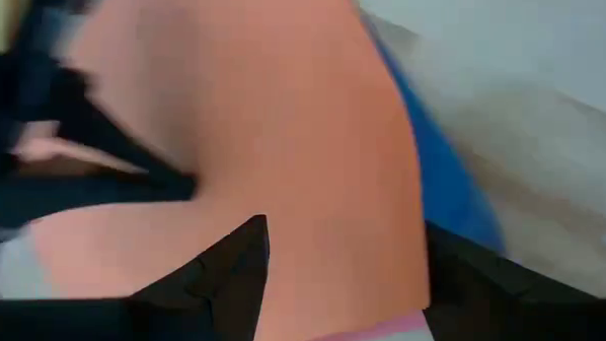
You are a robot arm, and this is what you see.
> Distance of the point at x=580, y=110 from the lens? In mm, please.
106
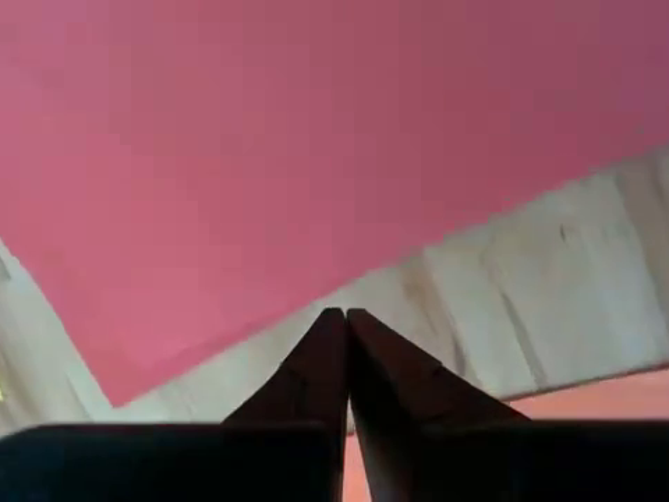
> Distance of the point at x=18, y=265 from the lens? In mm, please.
194
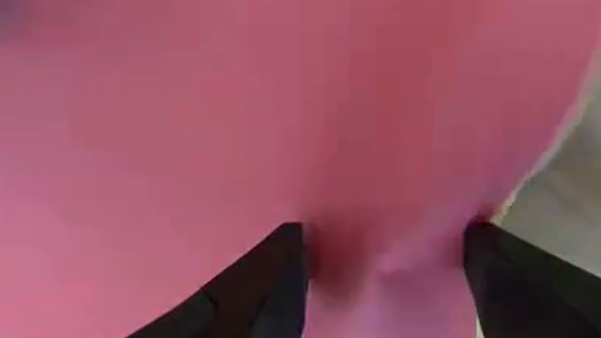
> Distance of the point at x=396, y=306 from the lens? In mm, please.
118
